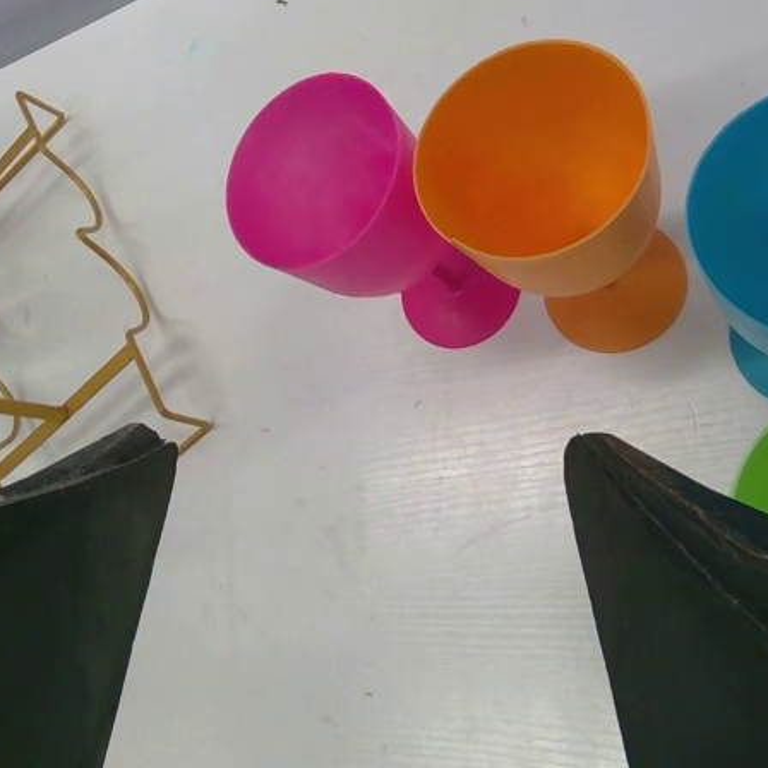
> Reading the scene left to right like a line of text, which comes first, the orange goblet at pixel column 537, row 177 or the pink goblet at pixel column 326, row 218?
the pink goblet
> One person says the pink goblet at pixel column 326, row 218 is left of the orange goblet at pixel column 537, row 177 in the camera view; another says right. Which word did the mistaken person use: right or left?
right
